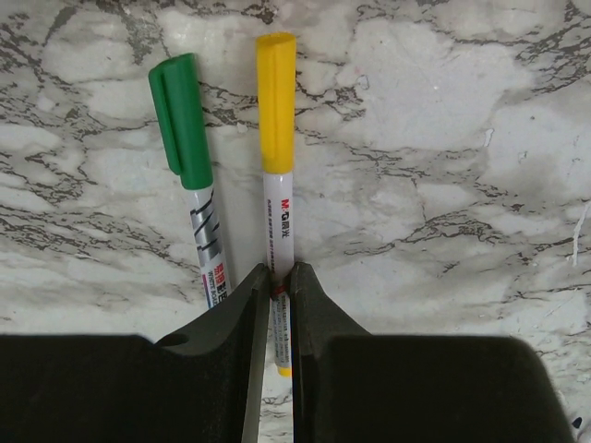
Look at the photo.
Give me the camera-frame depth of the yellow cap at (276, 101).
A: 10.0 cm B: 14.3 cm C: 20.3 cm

A

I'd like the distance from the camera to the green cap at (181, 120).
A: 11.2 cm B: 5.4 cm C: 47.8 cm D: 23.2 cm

A

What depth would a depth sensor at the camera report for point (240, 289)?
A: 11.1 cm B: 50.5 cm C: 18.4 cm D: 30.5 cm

A

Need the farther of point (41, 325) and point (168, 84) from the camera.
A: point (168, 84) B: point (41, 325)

B

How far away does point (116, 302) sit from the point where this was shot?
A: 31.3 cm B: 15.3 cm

B

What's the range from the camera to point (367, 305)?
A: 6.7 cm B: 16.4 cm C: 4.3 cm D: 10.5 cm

B

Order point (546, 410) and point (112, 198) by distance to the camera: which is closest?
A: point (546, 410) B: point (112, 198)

A

